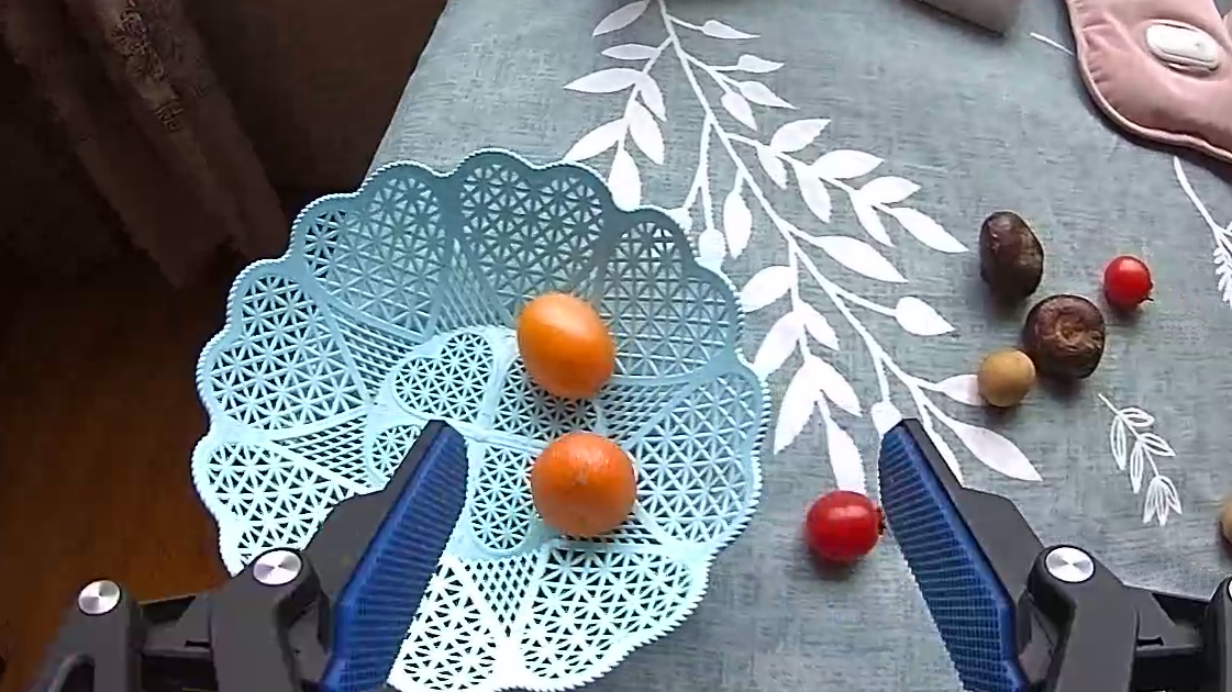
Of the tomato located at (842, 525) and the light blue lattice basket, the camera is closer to the tomato.
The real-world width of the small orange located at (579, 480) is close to 3.8 cm.
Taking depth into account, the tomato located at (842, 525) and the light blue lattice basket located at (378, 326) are 21.1 cm apart.
